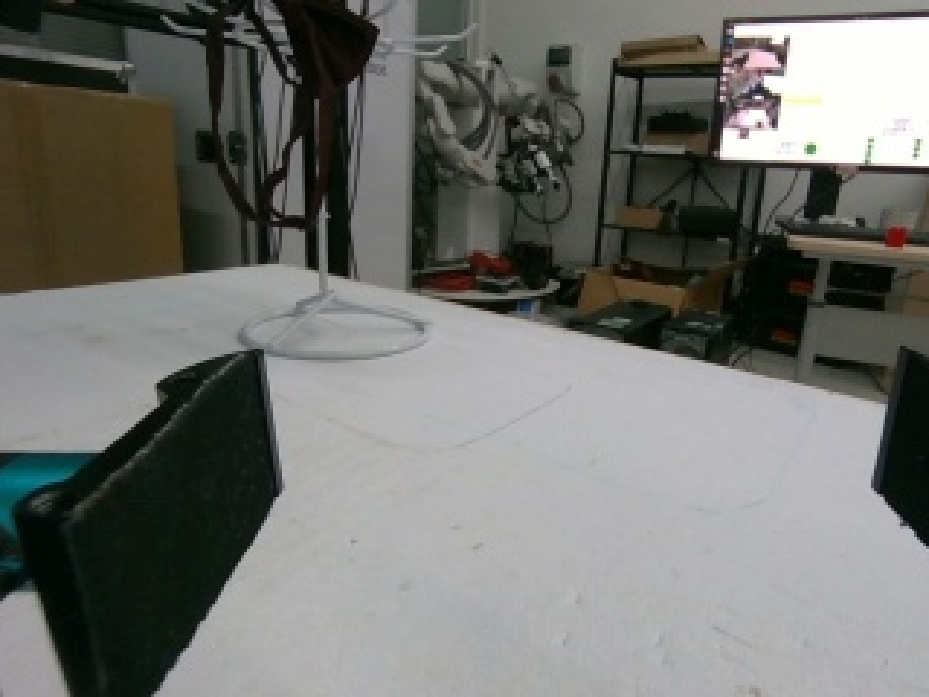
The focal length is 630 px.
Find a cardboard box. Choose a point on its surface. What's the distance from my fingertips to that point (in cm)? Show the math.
Where the fingertips would meet: pixel (557, 384), depth ≈ 11.2 cm
Cardboard box: pixel (686, 288), depth ≈ 257.0 cm
Ahead = object depth - fingertip depth = 257.0 - 11.2 = 245.8 cm
Right of the fingertips ≈ 71.8 cm
Down from the fingertips ≈ -24.4 cm
Straight-line distance = √(ahead² + right² + down²) = √(245.8² + 71.8² + (-24.4)²) = 257.2 cm
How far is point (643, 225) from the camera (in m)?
3.310
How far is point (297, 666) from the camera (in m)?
0.172
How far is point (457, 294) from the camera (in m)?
3.189
